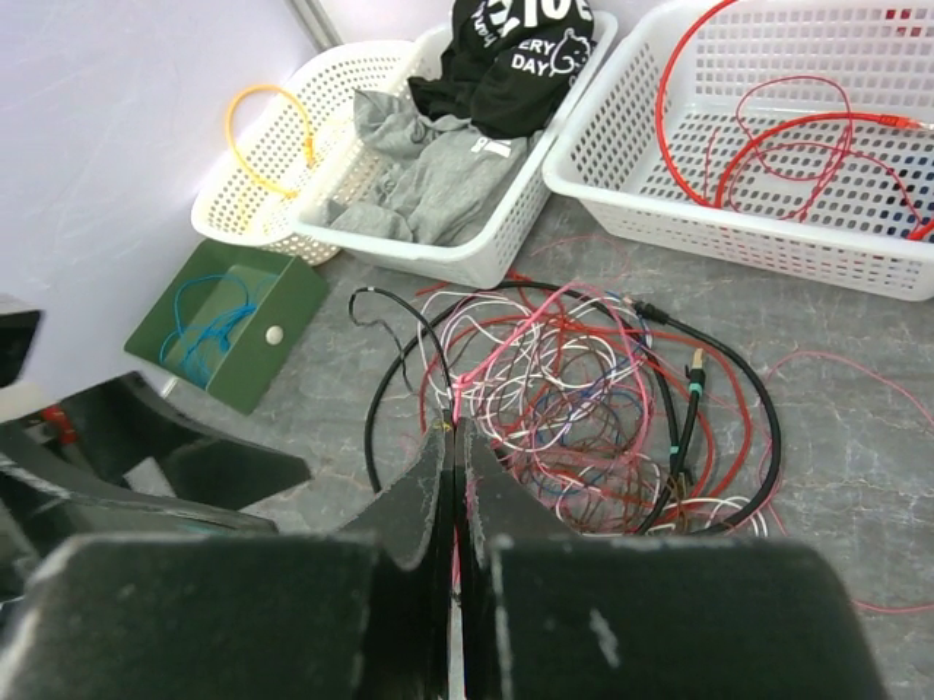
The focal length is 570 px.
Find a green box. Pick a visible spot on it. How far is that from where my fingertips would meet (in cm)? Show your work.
Where the fingertips would meet: at (456, 431), depth ≈ 14.9 cm
Green box: at (286, 290), depth ≈ 64.7 cm
Ahead = object depth - fingertip depth = 64.7 - 14.9 = 49.8 cm
Right of the fingertips ≈ -20.0 cm
Down from the fingertips ≈ -8.9 cm
Straight-line distance = √(ahead² + right² + down²) = √(49.8² + (-20.0)² + (-8.9)²) = 54.4 cm
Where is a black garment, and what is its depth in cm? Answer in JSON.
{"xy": [514, 59], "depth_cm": 55.6}
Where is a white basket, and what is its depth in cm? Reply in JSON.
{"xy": [873, 47], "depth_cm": 49.3}
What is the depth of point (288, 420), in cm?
62.0
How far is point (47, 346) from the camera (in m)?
0.670
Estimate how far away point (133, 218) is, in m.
0.712
